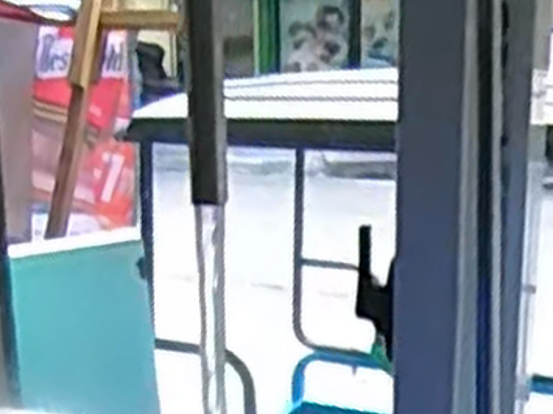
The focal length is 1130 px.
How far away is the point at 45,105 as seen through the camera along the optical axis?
2635mm

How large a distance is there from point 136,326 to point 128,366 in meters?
0.064

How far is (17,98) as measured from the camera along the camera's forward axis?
256.7cm

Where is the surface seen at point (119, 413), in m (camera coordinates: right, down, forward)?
(-0.234, 0.311, 1.679)

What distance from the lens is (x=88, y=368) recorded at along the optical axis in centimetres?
156.6

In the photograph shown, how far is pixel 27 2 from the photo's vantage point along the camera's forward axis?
8.518ft

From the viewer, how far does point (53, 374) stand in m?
1.490

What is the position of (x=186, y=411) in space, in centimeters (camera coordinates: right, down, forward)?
(-17.7, 40.6, 223.2)

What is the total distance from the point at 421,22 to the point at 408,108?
0.050 metres

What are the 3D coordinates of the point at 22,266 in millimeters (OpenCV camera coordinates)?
(-331, 77, 1454)

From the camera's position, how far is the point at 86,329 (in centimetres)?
154.6

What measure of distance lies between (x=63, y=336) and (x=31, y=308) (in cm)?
7.1

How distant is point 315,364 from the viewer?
287.0 cm

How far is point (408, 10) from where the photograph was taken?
0.697 meters

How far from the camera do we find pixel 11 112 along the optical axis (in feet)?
8.438
